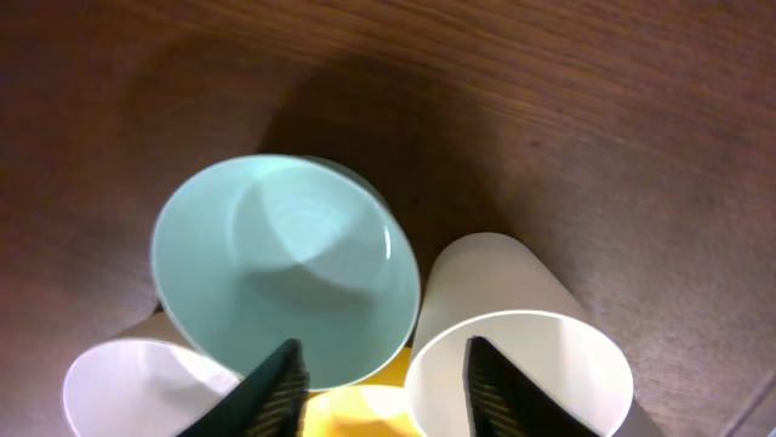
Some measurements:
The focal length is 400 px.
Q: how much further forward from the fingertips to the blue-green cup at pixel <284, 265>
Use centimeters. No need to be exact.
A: 12 cm
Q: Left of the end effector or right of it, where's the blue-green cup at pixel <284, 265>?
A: left
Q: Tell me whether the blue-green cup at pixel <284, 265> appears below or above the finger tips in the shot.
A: above
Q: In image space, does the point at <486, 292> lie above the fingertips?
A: yes
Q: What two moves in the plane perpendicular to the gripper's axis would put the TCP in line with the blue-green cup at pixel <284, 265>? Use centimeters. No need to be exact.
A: 6 cm left / 5 cm down
